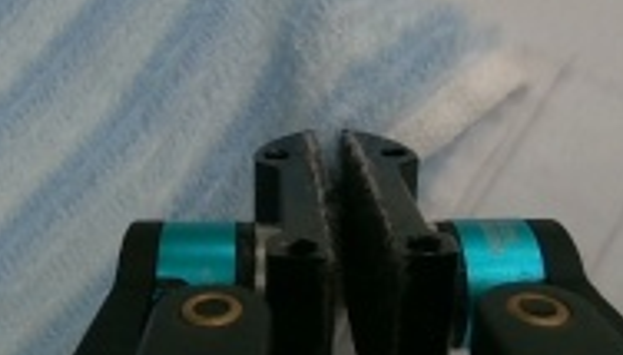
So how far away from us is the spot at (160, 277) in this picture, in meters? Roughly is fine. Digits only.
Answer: 0.08
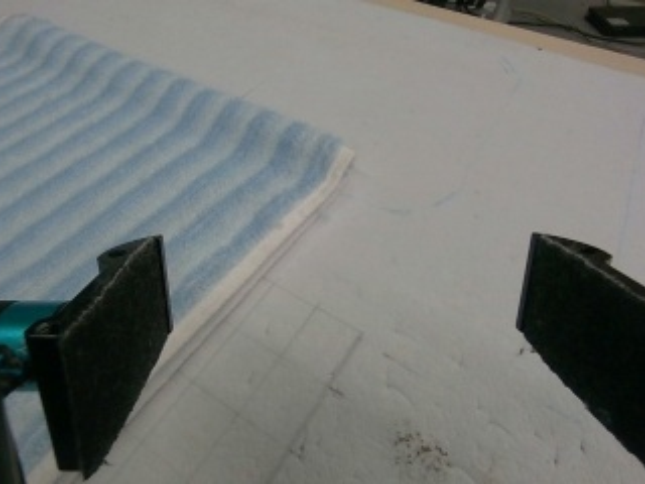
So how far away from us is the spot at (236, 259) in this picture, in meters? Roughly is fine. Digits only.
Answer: 0.18
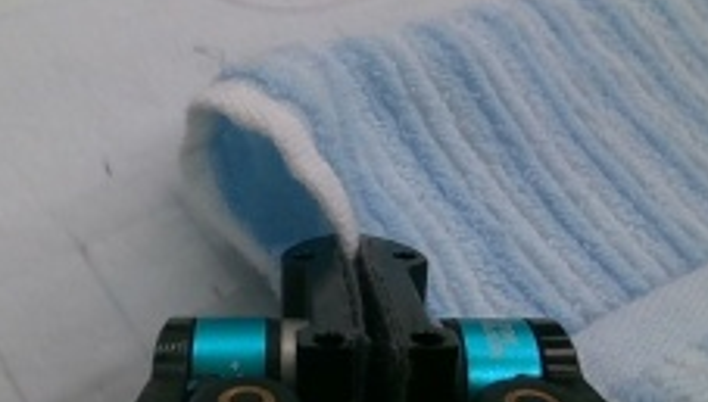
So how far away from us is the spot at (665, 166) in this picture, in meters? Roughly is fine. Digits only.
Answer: 0.17
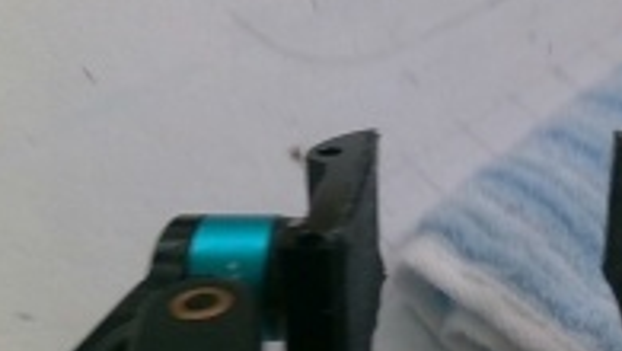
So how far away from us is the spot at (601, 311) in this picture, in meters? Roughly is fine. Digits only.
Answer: 0.12
